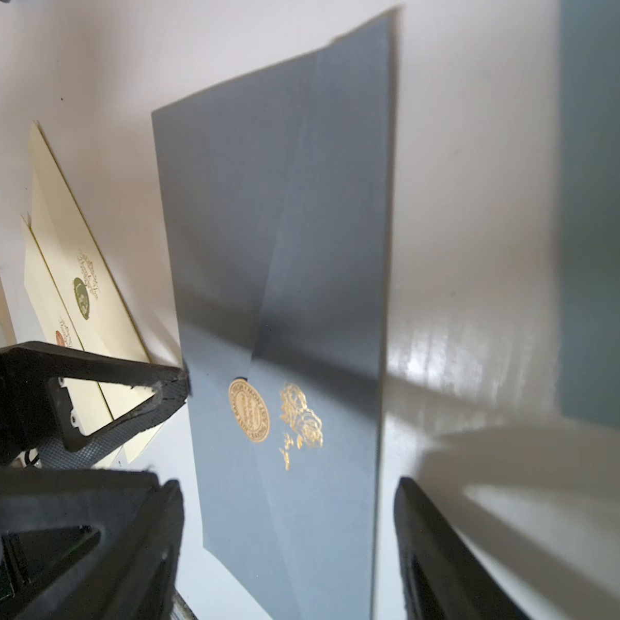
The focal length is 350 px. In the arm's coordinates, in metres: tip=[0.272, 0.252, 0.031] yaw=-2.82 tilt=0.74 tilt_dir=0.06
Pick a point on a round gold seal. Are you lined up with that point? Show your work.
Round gold seal: pixel (250, 409)
Where the gripper would land if lowered straight down: (340, 450)
Gap right in the picture ≈ -0.044 m
Gap up in the picture ≈ -0.004 m
Picture right, in the arm's axes = (cos(yaw), sin(yaw)) = (cos(-2.82), sin(-2.82)) = (-0.949, -0.316)
Picture up, in the arm's axes = (-sin(yaw), cos(yaw)) = (0.316, -0.949)
Move = gap right * picture right + gap up * picture up = -0.044 * (-0.949, -0.316) + (-0.004) * (0.316, -0.949) = (0.040, 0.018) m
Goal = tip + move = (0.272, 0.252) + (0.040, 0.018) = (0.312, 0.270) m
Length of the move = sqrt(0.040^2 + 0.018^2) = 0.044 m
Lined up (within 0.02 m)? 0.044 >= 0.02, so no
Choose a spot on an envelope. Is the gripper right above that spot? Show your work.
Envelope: pixel (274, 147)
Where the gripper would land if lowered straight down: (340, 450)
Gap right in the picture ≈ -0.026 m
Gap up in the picture ≈ 0.088 m
Picture right, in the arm's axes = (cos(yaw), sin(yaw)) = (cos(-2.82), sin(-2.82)) = (-0.949, -0.316)
Picture up, in the arm's axes = (-sin(yaw), cos(yaw)) = (0.316, -0.949)
Move = gap right * picture right + gap up * picture up = -0.026 * (-0.949, -0.316) + 0.088 * (0.316, -0.949) = (0.052, -0.075) m
Goal = tip + move = (0.272, 0.252) + (0.052, -0.075) = (0.324, 0.177) m
Length of the move = sqrt(0.052^2 + (-0.075)^2) = 0.091 m
Lined up (within 0.02 m)? 0.091 >= 0.02, so no
